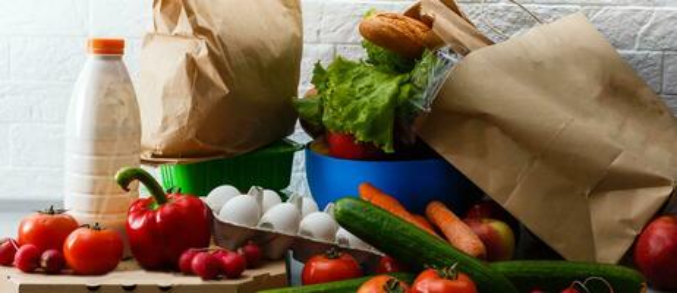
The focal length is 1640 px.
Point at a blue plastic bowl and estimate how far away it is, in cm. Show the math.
Position in the image: (390, 180)
Edge pixels: (306, 173), (478, 189)
Span in the image = √((478 - 306)² + (189 - 173)²) = 173 px
Physical span ≈ 20.8 cm
Distance from the camera = focal length · physical span / span in the image = 1640 · 20.8 / 173 = 197.2 cm
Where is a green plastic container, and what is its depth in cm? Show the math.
Position in the image: (235, 170)
Edge pixels: (163, 182), (292, 161)
Span in the image = √((292 - 163)² + (182 - 161)²) = 131 px
Physical span ≈ 16.4 cm
Distance from the camera = focal length · physical span / span in the image = 1640 · 16.4 / 131 = 205.3 cm
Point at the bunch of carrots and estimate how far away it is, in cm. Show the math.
Position in the image: (430, 220)
Edge pixels: (359, 186), (485, 248)
Span in the image = √((485 - 359)² + (248 - 186)²) = 140 px
Physical span ≈ 16.3 cm
Distance from the camera = focal length · physical span / span in the image = 1640 · 16.3 / 140 = 190.9 cm
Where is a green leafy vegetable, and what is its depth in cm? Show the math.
Position in the image: (368, 94)
Edge pixels: (299, 113), (438, 63)
Span in the image = √((438 - 299)² + (113 - 63)²) = 148 px
Physical span ≈ 17.5 cm
Distance from the camera = focal length · physical span / span in the image = 1640 · 17.5 / 148 = 193.9 cm
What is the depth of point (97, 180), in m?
1.82
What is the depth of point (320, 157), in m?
2.02
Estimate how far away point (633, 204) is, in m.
1.93
